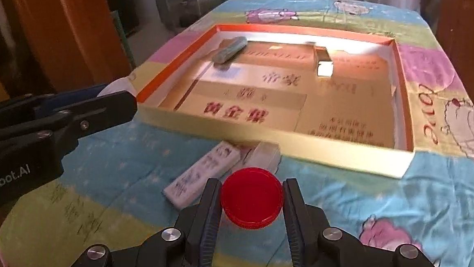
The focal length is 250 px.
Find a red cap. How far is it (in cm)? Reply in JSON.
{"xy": [253, 195], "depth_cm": 11.7}
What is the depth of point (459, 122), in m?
0.231
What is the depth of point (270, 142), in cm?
22.5
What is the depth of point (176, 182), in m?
0.211
